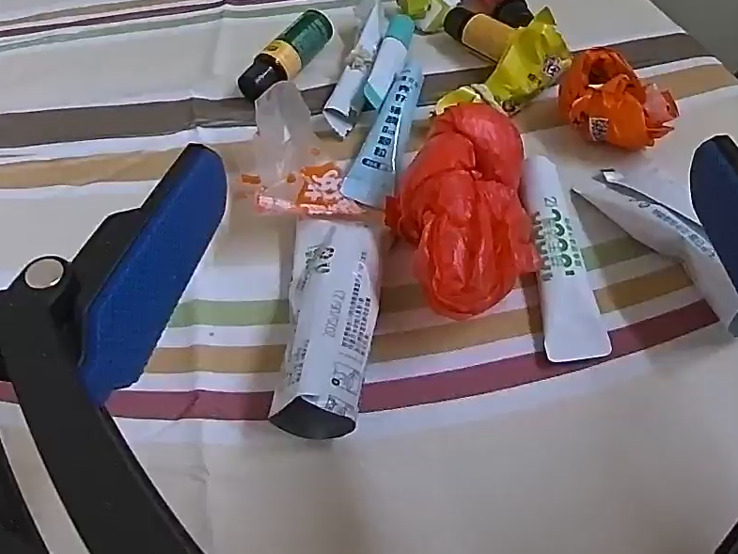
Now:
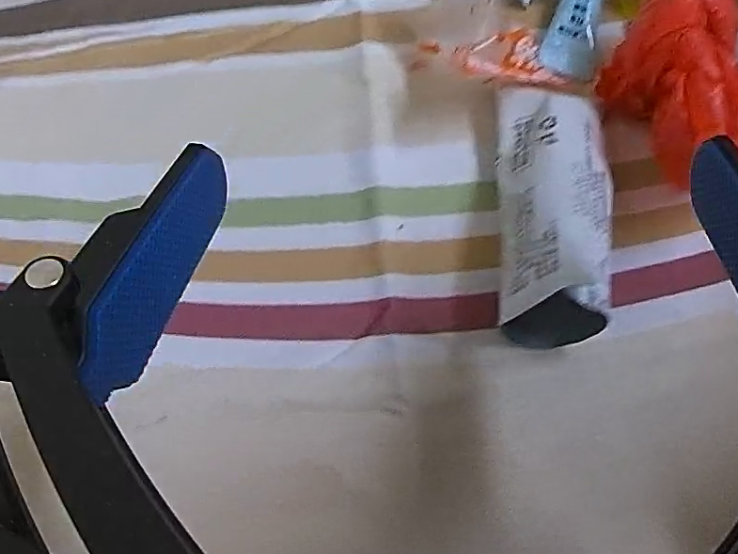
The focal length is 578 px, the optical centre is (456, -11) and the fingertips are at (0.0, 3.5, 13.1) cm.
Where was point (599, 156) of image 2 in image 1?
[368, 282]
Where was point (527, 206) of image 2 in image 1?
[295, 326]
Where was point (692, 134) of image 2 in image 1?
[430, 274]
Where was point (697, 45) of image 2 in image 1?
[452, 188]
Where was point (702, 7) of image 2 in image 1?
[473, 147]
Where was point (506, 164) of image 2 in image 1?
[295, 285]
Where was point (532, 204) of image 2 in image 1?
[297, 325]
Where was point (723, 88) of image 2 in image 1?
[468, 230]
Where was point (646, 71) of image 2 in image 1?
[413, 208]
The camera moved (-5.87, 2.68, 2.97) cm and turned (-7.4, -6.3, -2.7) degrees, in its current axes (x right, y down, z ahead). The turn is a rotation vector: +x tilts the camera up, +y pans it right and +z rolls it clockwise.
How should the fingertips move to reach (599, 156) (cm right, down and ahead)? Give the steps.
In image 1: (368, 282)
Lens distortion: too large to triangulate
Depth ≈ 17.0 cm
Right of the camera ≈ 4.4 cm
Down from the camera ≈ 5.2 cm
From the fingertips = (right, down, depth) - fingertips = (4.4, 5.2, 17.0) - (0.0, 3.5, 13.1) = (4.4, 1.7, 3.9) cm
Between the fingers? no
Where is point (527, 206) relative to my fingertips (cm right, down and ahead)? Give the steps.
In image 1: (295, 326)
Lens distortion: too large to triangulate
Depth ≈ 15.1 cm
Right of the camera ≈ 1.9 cm
Down from the camera ≈ 6.0 cm
From the fingertips = (right, down, depth) - fingertips = (1.9, 6.0, 15.1) - (0.0, 3.5, 13.1) = (1.9, 2.5, 2.0) cm
Between the fingers? no
